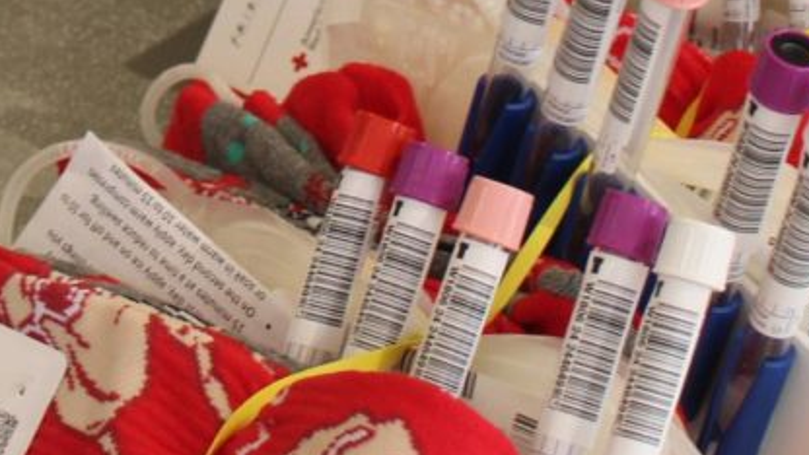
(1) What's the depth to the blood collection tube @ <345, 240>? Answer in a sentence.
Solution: That's 94.6 cm.
